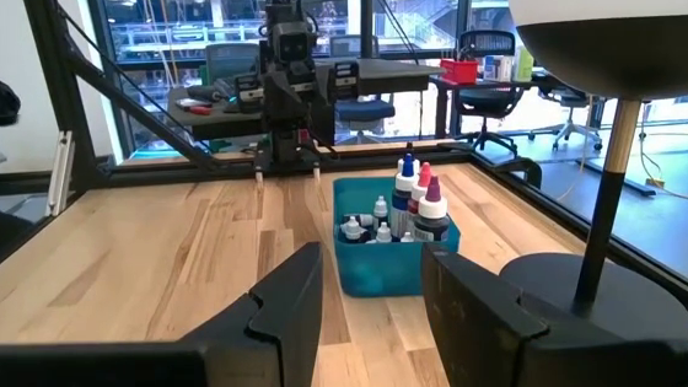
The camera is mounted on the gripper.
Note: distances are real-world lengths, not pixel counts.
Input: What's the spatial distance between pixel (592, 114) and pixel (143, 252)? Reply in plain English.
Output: The distance is about 414.8 centimeters.
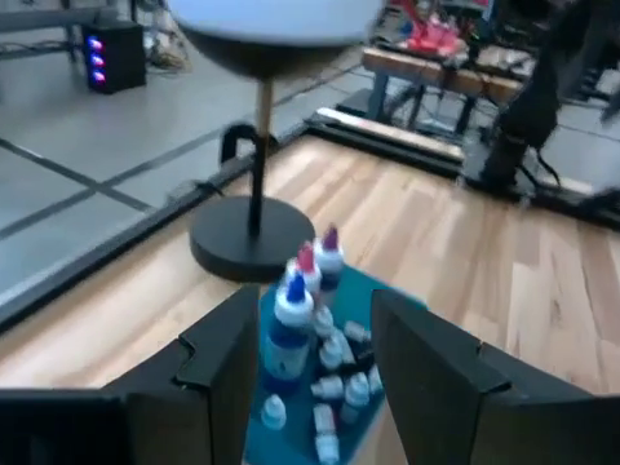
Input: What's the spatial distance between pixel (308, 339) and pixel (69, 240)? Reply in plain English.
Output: The distance is about 190.5 centimeters.
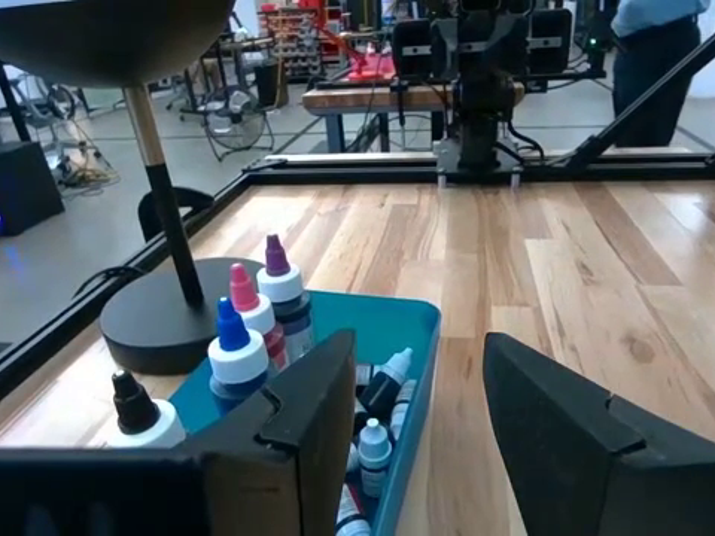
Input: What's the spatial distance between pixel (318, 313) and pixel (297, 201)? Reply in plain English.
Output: The distance is about 40.1 centimeters.
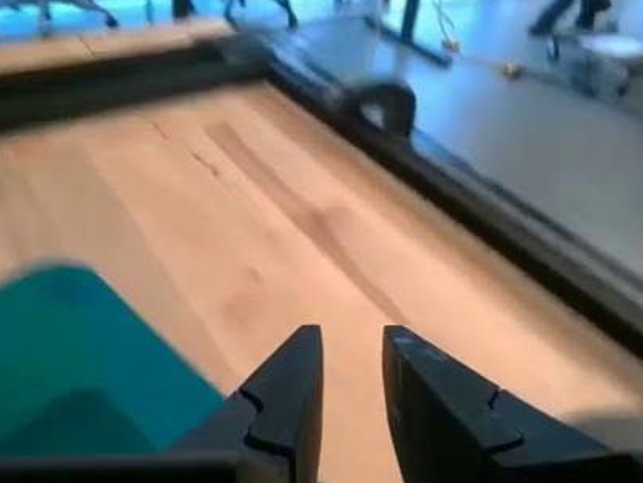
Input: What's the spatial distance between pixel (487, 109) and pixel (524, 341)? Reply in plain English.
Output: The distance is about 239.2 centimeters.
